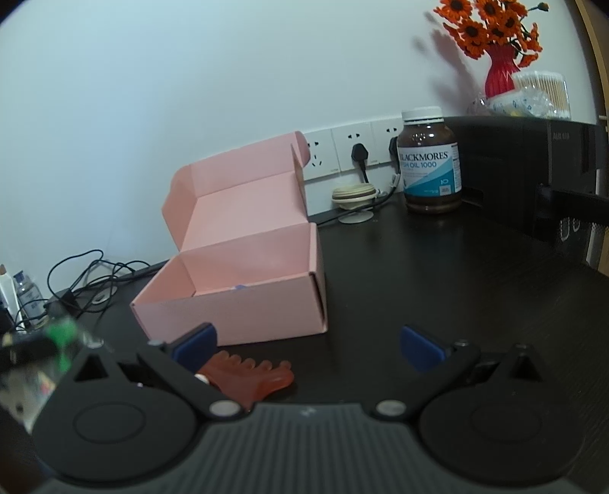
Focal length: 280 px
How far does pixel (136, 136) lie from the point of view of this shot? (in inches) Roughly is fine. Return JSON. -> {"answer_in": 17}
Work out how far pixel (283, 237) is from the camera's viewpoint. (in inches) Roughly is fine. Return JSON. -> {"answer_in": 12}
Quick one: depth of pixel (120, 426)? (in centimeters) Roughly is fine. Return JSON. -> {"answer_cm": 4}
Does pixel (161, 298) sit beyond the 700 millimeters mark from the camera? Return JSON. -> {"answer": false}
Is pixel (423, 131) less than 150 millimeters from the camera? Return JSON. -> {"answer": false}
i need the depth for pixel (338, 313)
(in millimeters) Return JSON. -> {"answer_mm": 249}
